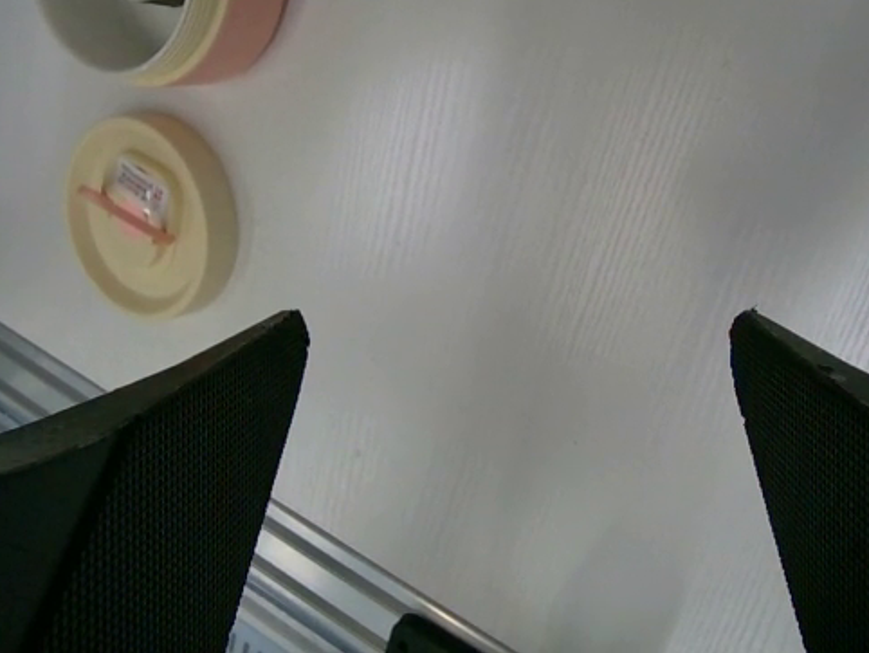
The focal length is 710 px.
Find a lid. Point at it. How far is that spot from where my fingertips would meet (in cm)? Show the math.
Where the fingertips would meet: pixel (514, 324), depth ≈ 14.9 cm
Lid: pixel (154, 229), depth ≈ 37.7 cm
Ahead = object depth − fingertip depth = 37.7 − 14.9 = 22.8 cm
Right of the fingertips ≈ -19.9 cm
Down from the fingertips ≈ -1.9 cm
Total distance = √(ahead² + right² + down²) = √(22.8² + (-19.9)² + (-1.9)²) = 30.3 cm
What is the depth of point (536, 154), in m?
0.304
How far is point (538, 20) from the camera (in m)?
0.293
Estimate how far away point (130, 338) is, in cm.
43.1
